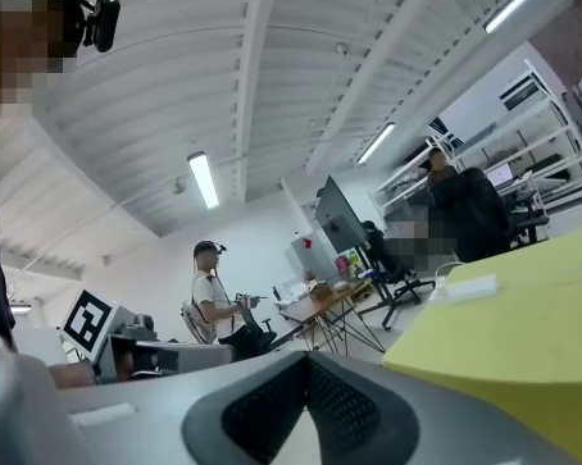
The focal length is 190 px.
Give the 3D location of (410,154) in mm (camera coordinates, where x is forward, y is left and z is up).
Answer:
(4916, -3426, 2382)

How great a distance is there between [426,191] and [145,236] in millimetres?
4986

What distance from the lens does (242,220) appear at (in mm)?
3630

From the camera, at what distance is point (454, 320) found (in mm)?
377

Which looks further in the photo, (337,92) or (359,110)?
(359,110)

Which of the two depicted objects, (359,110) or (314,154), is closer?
(359,110)

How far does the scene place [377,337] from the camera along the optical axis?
1.731m

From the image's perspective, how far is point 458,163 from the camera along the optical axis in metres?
2.773

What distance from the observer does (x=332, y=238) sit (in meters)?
2.685

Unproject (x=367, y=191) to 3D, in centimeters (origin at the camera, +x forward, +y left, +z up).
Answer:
(459.5, -188.1, 105.8)

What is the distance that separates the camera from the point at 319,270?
3.067 m

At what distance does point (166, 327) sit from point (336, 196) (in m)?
3.285

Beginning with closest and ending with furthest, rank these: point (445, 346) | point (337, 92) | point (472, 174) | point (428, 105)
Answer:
point (445, 346)
point (472, 174)
point (337, 92)
point (428, 105)

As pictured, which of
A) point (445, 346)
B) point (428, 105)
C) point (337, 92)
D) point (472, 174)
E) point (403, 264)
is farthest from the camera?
point (428, 105)

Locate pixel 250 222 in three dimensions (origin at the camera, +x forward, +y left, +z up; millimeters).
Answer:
(3650, 762, 198)

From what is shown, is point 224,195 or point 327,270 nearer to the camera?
point 327,270

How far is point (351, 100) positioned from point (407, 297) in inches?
110.34

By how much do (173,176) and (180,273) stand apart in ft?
5.351

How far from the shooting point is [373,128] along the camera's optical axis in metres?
3.684

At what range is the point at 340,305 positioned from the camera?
3.009 m

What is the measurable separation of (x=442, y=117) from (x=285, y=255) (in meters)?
6.225

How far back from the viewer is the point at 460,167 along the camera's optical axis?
276.3cm

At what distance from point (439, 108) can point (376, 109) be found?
1.239 metres
